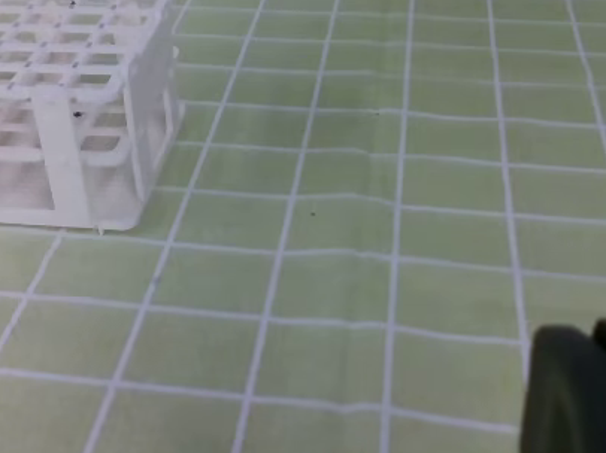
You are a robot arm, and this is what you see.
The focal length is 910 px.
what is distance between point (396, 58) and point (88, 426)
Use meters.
They're about 0.295 meters apart.
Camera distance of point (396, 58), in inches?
The camera is 20.2 inches from point (396, 58).
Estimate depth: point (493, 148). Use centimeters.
That's 43.8 centimeters.
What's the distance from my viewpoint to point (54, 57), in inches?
It's about 14.7 inches away.
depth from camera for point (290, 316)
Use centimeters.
Its depth is about 34.1 centimeters.
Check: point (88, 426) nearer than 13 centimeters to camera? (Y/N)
N.
